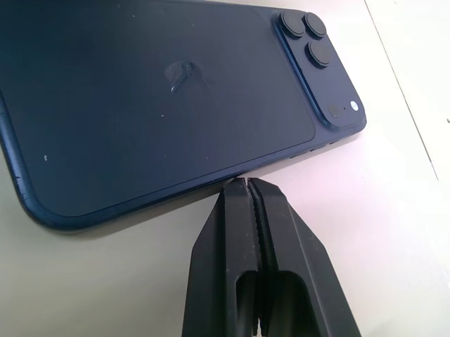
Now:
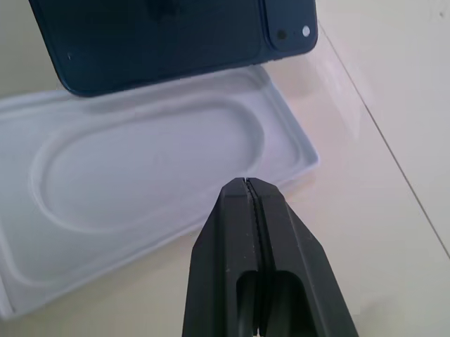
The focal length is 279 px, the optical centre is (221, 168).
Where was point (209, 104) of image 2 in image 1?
out of view
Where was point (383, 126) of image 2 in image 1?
out of view
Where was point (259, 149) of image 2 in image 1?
out of view
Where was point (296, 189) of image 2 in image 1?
out of view
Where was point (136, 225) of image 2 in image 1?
out of view
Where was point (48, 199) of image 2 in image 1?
out of view
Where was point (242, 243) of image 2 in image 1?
on the gripper
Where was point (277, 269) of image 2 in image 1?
on the gripper
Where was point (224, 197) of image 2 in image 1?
on the gripper
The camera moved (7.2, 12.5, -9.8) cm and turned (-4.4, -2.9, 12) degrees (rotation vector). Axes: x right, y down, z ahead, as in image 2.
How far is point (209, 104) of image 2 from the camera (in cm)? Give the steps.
Match in image 1: out of view, so can't triangulate
Estimated depth: about 18.8 cm
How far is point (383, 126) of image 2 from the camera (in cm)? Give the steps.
Match in image 1: out of view, so can't triangulate
Estimated depth: about 25.8 cm
